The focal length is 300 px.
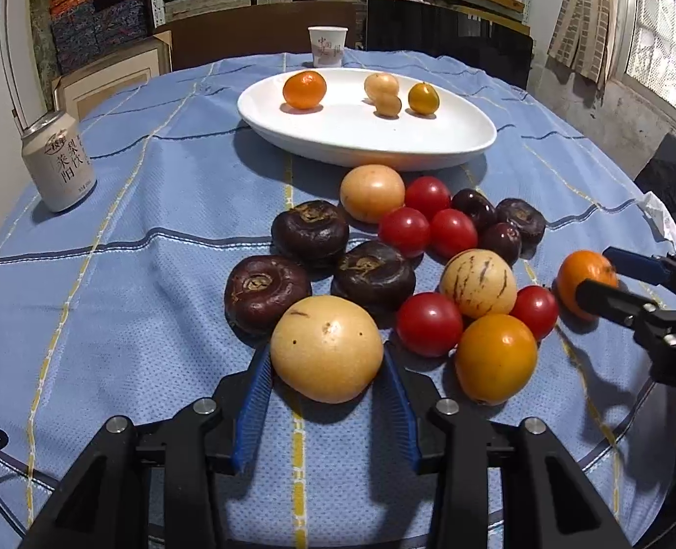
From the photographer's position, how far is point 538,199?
229 millimetres

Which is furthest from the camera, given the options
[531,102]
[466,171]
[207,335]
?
[531,102]

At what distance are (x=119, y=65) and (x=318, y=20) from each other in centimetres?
90.2

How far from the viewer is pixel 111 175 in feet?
0.76

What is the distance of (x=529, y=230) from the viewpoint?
6.78 inches

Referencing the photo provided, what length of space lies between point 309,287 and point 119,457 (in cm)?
10.8

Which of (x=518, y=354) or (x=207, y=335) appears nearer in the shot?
(x=518, y=354)

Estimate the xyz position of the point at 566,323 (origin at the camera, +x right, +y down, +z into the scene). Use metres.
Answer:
(0.142, 0.030, 0.147)

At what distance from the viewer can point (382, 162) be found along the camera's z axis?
0.19 metres

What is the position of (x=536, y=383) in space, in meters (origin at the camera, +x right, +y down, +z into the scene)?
(0.103, 0.056, 0.124)

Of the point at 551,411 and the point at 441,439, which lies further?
the point at 551,411

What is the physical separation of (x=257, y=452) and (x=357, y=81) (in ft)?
1.33

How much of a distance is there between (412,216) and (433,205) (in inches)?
1.10

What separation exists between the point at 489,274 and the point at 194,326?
0.464 ft

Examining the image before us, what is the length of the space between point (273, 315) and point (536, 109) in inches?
22.76

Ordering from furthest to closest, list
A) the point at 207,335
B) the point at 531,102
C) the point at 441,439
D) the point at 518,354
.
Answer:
the point at 531,102 → the point at 207,335 → the point at 518,354 → the point at 441,439

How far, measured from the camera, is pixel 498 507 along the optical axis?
85 millimetres

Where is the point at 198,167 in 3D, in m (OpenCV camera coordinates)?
(-0.119, -0.093, 0.229)

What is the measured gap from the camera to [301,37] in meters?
1.02

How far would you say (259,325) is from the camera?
0.13 m

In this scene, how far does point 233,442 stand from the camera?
0.210 feet

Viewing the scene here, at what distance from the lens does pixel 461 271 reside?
13.3 cm

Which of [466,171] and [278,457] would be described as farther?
[466,171]
